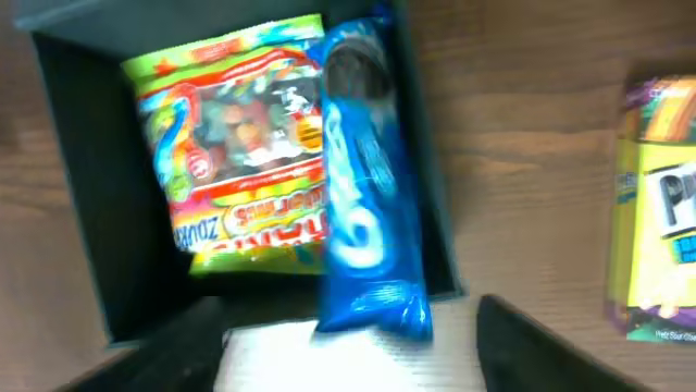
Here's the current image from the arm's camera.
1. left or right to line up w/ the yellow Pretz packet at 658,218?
Easy: right.
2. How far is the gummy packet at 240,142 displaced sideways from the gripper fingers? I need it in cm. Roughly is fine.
About 7 cm to the left, I think.
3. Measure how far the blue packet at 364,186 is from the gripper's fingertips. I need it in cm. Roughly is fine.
Close to 9 cm.
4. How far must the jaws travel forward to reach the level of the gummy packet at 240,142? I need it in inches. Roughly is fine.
About 6 in.
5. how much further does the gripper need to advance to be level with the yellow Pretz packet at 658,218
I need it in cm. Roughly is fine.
10 cm.
